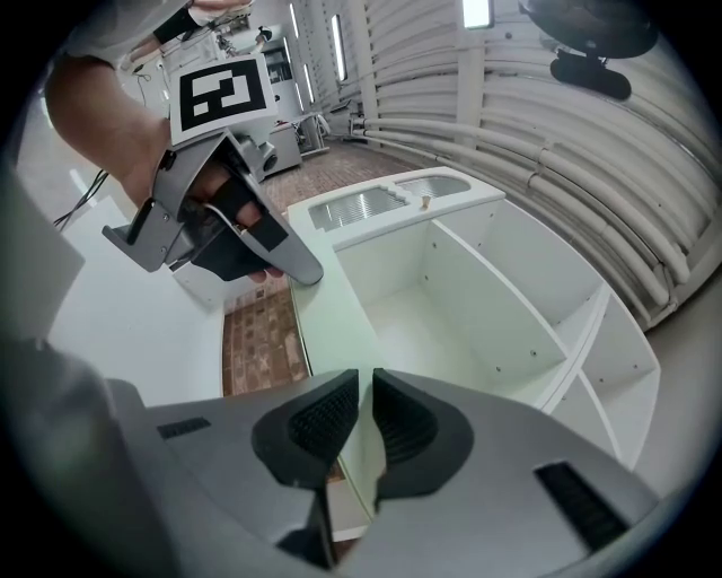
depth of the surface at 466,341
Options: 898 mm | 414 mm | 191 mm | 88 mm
414 mm
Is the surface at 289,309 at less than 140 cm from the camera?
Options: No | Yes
Yes
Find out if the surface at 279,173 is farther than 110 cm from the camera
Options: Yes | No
Yes
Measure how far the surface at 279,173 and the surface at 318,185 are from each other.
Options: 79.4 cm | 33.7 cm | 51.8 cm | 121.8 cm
121.8 cm
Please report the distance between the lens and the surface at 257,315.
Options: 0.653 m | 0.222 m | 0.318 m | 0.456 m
0.653 m
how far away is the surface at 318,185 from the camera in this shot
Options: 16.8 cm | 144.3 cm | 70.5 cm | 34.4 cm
144.3 cm
